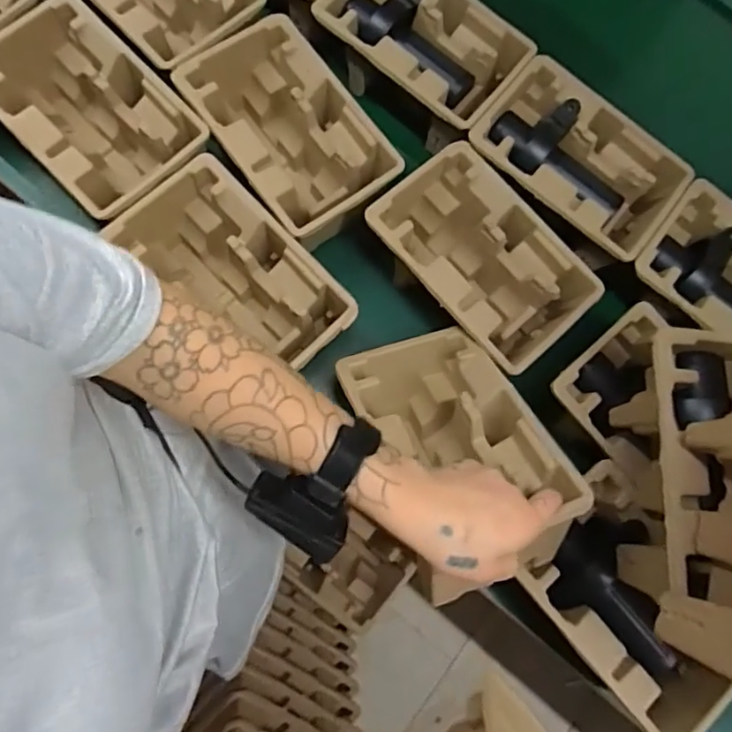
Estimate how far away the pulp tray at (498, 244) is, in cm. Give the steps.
Edge pixels: (408, 176), (562, 336)
True span ≈ 24.7 cm
Apparent span = sqrt((562 - 408)^2 + (336 - 176)^2) = 222 px
Focal length ≈ 580 px
Depth = focal length * true span / apparent span = 580 * 24.7 / 222 = 64.5 cm
